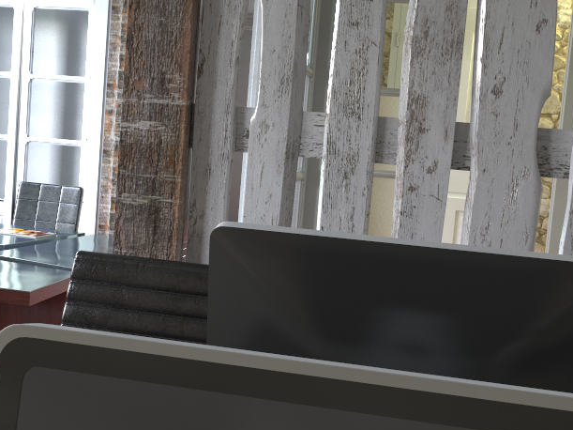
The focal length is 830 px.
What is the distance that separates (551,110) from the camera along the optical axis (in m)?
5.41

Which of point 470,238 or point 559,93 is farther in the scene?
point 559,93

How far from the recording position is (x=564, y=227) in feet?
6.80

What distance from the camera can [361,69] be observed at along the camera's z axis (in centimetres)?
211

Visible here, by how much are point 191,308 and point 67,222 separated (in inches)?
131

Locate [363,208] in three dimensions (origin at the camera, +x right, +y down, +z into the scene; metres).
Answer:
(0.20, -0.02, 2.14)

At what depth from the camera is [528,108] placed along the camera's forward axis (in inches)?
80.7

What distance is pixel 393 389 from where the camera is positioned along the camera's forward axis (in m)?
0.41

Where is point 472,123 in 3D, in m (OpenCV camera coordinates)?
(0.46, -0.23, 2.09)

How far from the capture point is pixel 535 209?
207 centimetres

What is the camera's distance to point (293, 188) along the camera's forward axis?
217 cm

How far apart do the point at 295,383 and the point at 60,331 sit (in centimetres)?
13

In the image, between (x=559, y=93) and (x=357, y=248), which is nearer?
(x=357, y=248)

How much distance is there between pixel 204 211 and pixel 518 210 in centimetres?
79

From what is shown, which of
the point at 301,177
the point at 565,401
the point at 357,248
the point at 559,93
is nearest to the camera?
the point at 565,401

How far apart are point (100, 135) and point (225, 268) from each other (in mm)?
4725

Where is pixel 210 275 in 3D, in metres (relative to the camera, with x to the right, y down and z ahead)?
(-0.09, 0.08, 1.03)

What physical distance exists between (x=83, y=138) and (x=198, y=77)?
11.8 feet

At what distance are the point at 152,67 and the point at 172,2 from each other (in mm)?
173

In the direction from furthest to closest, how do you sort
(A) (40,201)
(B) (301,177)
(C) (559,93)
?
(C) (559,93) → (A) (40,201) → (B) (301,177)

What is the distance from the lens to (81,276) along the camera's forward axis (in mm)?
1910

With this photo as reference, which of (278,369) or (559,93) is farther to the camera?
(559,93)

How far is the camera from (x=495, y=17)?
2.05 meters
